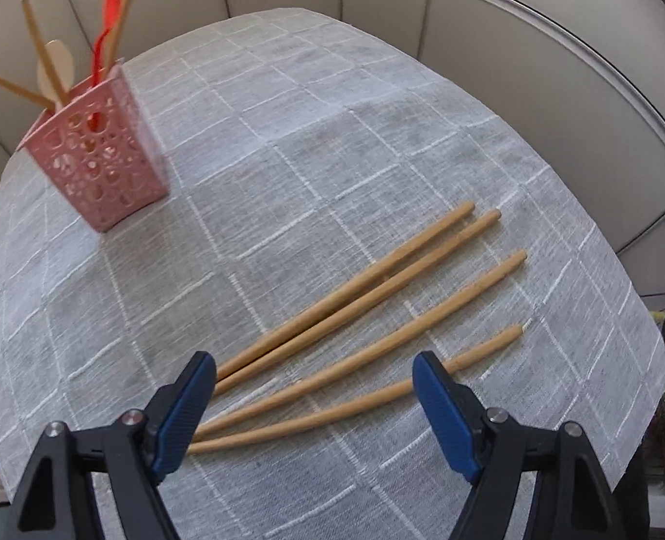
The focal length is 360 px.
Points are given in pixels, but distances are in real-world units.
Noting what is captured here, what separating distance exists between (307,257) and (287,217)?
29 millimetres

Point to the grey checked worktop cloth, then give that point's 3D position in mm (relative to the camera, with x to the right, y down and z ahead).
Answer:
(327, 118), at (-2, -118, 213)

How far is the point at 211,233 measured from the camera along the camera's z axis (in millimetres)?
170

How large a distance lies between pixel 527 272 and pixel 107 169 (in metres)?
0.28

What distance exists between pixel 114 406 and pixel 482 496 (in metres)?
0.18

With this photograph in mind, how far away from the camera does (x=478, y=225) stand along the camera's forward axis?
17.3 cm

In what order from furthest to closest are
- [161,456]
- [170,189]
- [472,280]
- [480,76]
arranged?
[480,76] → [170,189] → [472,280] → [161,456]

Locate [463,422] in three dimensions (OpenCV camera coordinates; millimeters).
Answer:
(33, 37, 62)

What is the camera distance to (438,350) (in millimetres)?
147

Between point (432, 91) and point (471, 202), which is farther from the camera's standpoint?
point (432, 91)

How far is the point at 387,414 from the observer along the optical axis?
0.436 ft

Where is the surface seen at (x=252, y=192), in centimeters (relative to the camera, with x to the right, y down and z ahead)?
(-5.1, -5.0, 18.3)

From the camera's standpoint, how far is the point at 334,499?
0.11m

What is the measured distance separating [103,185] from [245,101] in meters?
0.15

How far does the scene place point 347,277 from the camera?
0.530ft

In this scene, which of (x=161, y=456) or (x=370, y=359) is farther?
(x=370, y=359)

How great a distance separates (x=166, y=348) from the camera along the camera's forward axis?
14.0cm

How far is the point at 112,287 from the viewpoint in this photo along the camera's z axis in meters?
0.15
